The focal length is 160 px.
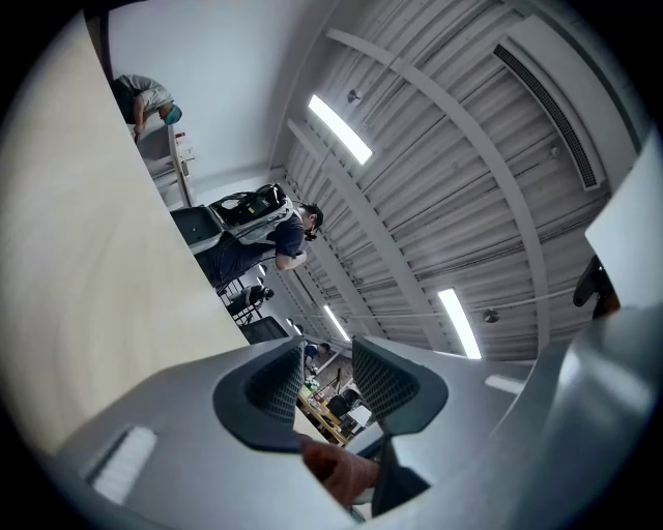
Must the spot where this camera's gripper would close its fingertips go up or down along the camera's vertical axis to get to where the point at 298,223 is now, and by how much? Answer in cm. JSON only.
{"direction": "up", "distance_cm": 26.9}

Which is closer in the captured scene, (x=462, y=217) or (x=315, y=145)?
(x=462, y=217)

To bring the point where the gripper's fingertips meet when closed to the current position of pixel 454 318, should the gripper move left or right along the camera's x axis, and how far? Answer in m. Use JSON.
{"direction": "right", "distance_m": 1.498}

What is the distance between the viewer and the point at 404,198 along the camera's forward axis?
79.43 inches

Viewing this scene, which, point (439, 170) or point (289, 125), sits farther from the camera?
point (289, 125)

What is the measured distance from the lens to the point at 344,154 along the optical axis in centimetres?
236.8

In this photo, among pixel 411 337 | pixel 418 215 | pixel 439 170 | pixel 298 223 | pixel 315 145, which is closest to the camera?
pixel 298 223

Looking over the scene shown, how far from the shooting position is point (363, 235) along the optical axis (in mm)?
2936

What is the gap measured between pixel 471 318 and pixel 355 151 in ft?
9.74

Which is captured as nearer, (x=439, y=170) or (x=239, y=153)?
(x=439, y=170)

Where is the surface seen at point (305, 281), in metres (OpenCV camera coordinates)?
(-0.760, 0.578, 4.630)

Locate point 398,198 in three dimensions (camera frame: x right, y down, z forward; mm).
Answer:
(997, -937, 2085)

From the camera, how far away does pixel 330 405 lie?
1.60m

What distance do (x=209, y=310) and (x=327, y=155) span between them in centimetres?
294.9

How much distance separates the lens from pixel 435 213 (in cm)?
178.7

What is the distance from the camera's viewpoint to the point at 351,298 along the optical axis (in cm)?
377.0

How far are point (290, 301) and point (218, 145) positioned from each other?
4.57 metres

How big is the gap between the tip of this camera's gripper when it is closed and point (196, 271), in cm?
52.9

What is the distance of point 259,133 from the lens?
2.43m

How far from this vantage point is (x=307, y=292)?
181.98 inches

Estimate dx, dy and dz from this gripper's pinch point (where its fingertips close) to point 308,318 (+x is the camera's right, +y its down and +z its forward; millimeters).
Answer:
(-688, 1687, 4494)

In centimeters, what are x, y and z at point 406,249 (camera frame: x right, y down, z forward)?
(123.8, -19.5, 237.5)

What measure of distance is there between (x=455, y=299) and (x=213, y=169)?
464.2 centimetres

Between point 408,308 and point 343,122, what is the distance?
3267 mm

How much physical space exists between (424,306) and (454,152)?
2.33 meters

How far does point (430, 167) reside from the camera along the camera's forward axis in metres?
1.55

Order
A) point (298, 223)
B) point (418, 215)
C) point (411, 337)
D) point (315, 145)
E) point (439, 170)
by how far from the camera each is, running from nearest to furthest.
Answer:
point (298, 223), point (439, 170), point (418, 215), point (315, 145), point (411, 337)
